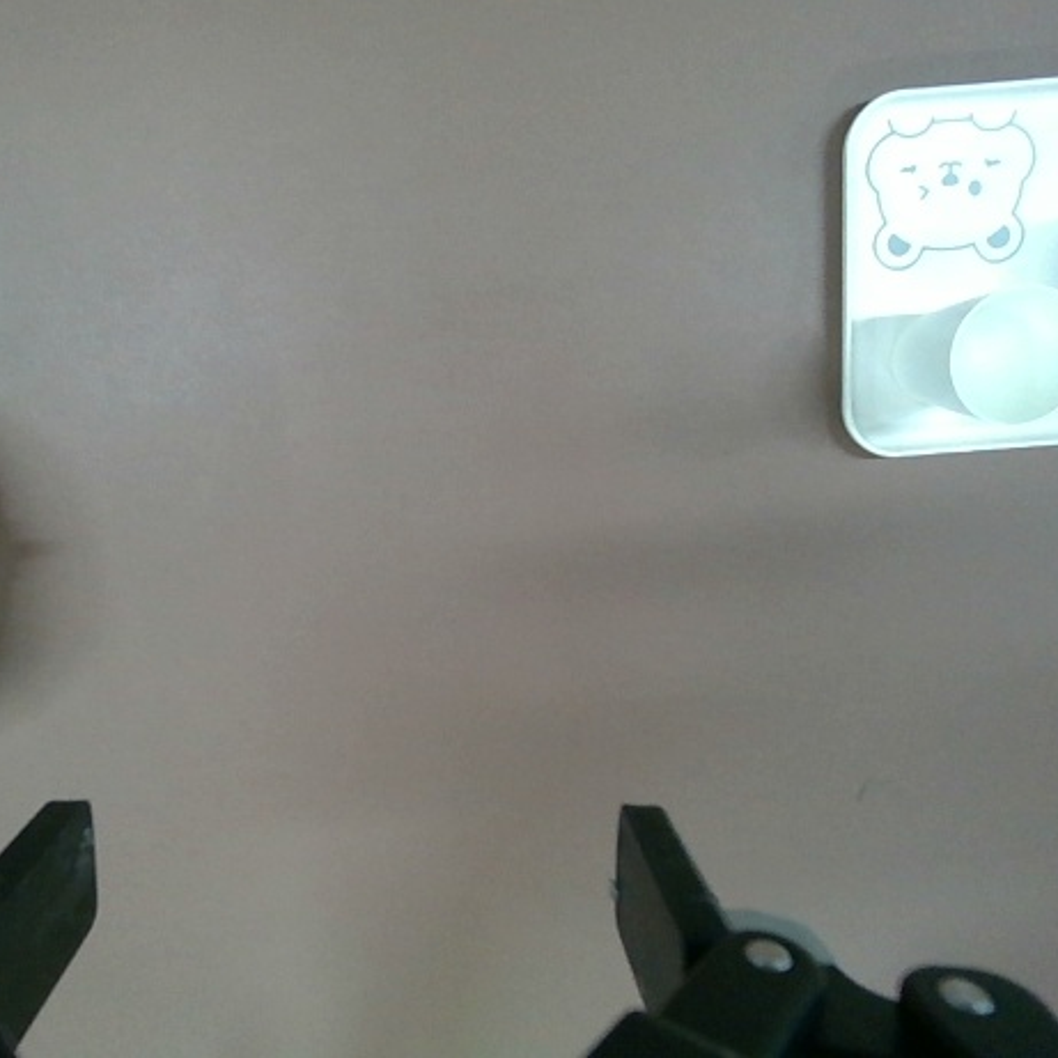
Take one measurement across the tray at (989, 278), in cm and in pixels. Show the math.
Actual size ≈ 22.4 cm
Edge pixels: (989, 83), (989, 450)
Size in the image = 450 − 83 = 367 px
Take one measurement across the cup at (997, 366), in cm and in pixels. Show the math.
Actual size ≈ 7.3 cm
Edge pixels: (977, 302), (1015, 423)
Size in the image = √((1015 − 977)² + (423 − 302)²) = 127 px
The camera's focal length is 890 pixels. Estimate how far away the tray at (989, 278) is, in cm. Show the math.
Distance from the camera = focal length × actual size / size in the image = 890 × 22.4 / 367 = 54.3 cm
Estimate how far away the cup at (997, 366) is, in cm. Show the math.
Distance from the camera = focal length × actual size / size in the image = 890 × 7.3 / 127 = 51.2 cm
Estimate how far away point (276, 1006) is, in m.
0.65
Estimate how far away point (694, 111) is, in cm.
54.3
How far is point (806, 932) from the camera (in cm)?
63.2
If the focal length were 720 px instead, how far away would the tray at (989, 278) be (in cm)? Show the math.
Distance from the camera = focal length × actual size / size in the image = 720 × 22.4 / 367 = 43.9 cm
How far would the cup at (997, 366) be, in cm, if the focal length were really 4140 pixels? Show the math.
Distance from the camera = focal length × actual size / size in the image = 4140 × 7.3 / 127 = 238.0 cm
